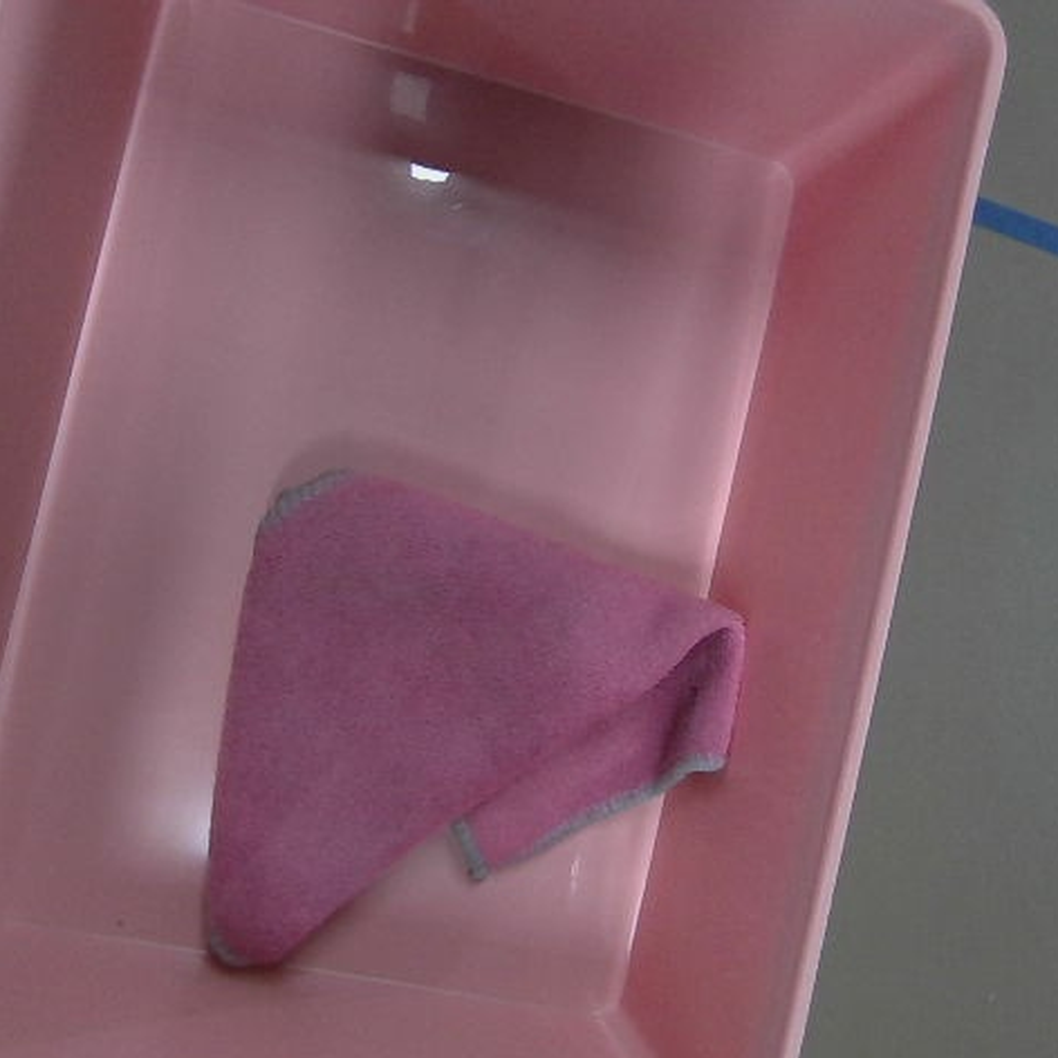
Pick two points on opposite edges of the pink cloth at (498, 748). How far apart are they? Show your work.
Actual size ≈ 14.7 cm
Edges: (226, 709), (685, 775)
Size in the image = √((685 - 226)² + (775 - 709)²) = 464 px
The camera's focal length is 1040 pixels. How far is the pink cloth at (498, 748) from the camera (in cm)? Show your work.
Distance = focal length · actual size / size in the image = 1040 · 14.7 / 464 = 32.9 cm
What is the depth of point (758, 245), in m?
0.366
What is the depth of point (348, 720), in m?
0.326
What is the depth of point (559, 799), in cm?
34.8
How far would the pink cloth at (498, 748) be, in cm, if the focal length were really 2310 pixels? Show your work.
Distance = focal length · actual size / size in the image = 2310 · 14.7 / 464 = 73.2 cm
